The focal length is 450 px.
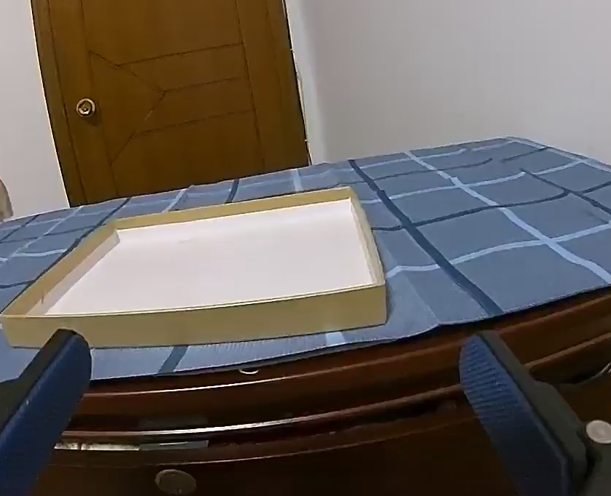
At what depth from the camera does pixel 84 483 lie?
0.245 m

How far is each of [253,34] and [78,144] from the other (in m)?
0.809

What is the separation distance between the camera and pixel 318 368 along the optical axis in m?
0.258

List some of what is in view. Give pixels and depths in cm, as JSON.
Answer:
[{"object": "round knob", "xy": [175, 481], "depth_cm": 24.8}]

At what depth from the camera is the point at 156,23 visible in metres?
1.452

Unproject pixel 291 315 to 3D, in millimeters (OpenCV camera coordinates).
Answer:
(-9, 42, 280)

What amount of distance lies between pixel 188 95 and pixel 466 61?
1.127 metres

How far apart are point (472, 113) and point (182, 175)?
3.888ft

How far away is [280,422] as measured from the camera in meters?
0.257

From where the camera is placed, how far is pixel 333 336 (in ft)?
0.907

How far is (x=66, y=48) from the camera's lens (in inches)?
52.33

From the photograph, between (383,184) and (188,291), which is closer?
(188,291)

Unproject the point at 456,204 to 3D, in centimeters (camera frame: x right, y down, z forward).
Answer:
(16.3, -4.4, 46.5)

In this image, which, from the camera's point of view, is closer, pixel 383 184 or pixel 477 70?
pixel 383 184

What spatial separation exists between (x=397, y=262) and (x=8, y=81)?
1638 mm

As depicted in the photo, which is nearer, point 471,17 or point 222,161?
point 471,17

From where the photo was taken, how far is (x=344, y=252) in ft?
1.324

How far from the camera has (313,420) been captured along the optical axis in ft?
0.844
